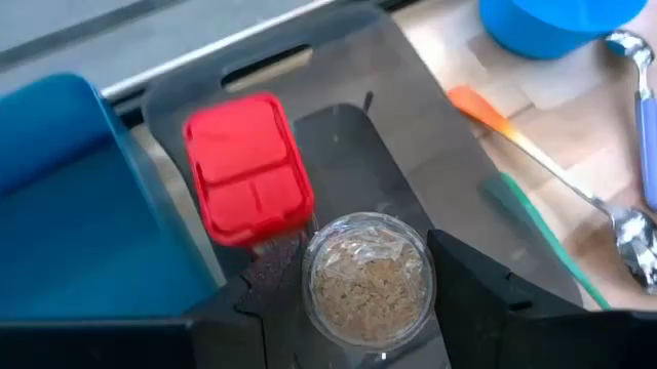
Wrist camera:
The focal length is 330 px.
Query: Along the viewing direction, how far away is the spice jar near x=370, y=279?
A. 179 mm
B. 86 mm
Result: B
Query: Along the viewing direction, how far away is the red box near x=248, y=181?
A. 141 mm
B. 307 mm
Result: A
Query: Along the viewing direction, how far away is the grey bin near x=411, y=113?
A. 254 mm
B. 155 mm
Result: A
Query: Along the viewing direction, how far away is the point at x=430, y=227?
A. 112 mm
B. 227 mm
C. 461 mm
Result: B
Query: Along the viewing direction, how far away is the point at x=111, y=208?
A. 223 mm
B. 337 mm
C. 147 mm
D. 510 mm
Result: A
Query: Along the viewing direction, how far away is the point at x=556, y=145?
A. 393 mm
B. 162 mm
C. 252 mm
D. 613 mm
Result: C
